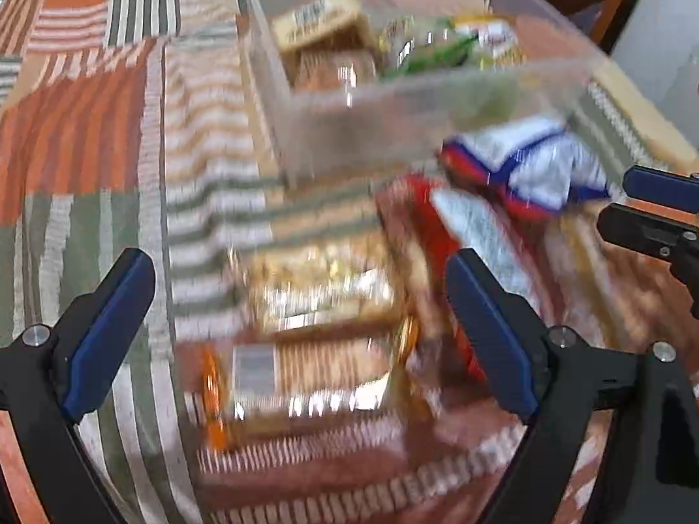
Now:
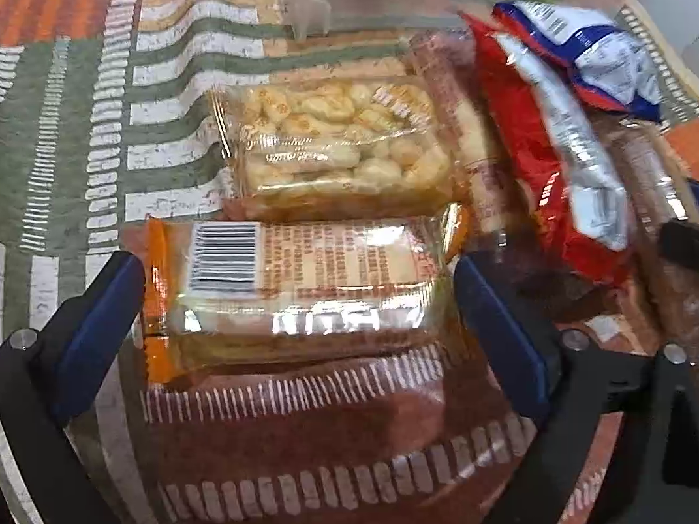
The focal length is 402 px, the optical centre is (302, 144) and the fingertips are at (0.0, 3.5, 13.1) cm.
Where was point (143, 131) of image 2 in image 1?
[180, 270]
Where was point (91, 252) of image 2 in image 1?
[154, 362]
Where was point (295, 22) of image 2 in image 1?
[288, 170]
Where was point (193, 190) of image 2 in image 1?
[222, 315]
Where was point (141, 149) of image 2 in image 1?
[181, 284]
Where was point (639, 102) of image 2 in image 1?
[581, 192]
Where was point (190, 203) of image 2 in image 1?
[221, 324]
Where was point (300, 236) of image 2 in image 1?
[301, 352]
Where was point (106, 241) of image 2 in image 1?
[163, 354]
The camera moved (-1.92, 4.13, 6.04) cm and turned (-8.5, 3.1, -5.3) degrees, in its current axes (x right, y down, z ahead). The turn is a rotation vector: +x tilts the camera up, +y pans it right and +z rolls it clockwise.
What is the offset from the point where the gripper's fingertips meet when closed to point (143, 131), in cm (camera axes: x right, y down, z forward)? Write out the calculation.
Same point in image 1: (180, 270)
Lens distortion: too large to triangulate
Depth ≈ 17.0 cm
Right of the camera ≈ -7.1 cm
Down from the camera ≈ -0.6 cm
From the fingertips = (right, down, depth) - fingertips = (-7.1, -0.6, 17.0) - (0.0, 3.5, 13.1) = (-7.1, -4.1, 3.9) cm
Would closing now pinch that exact spot? no
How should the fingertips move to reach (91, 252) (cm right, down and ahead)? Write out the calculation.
Same point in image 1: (154, 362)
Lens distortion: too large to triangulate
Depth ≈ 13.6 cm
Right of the camera ≈ -8.1 cm
Down from the camera ≈ 4.2 cm
From the fingertips = (right, down, depth) - fingertips = (-8.1, 4.2, 13.6) - (0.0, 3.5, 13.1) = (-8.1, 0.7, 0.5) cm
Would closing now pinch that exact spot? no
